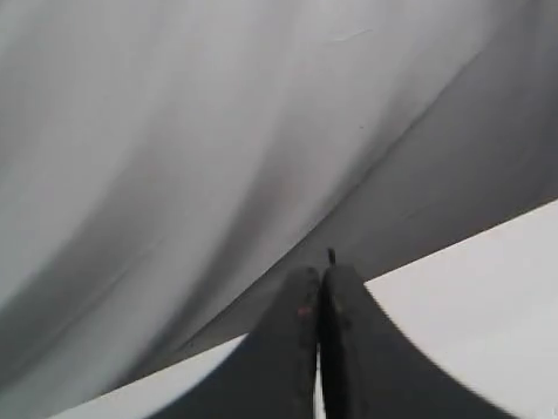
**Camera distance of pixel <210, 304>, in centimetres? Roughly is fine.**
106 centimetres.

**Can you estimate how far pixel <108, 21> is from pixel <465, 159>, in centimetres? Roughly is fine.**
65 centimetres.

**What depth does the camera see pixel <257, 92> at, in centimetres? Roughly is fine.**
89 centimetres.

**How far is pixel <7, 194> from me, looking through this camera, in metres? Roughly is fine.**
0.88 metres.

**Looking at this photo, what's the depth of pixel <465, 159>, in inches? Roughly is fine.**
41 inches.

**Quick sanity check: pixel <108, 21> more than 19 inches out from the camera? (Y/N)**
Y.

